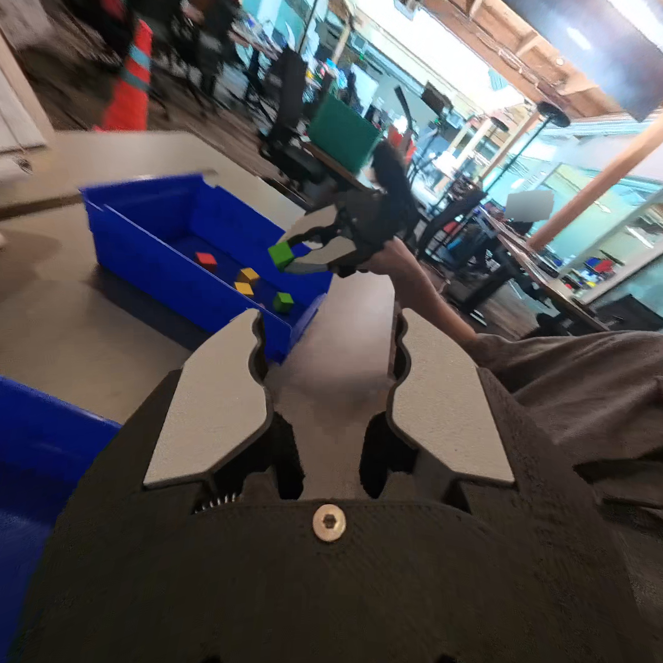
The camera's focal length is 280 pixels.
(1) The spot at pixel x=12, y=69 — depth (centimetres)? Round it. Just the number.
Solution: 28
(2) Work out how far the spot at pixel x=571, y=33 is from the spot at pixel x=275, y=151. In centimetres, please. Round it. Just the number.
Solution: 341
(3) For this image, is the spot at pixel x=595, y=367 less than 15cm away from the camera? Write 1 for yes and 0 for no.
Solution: 0
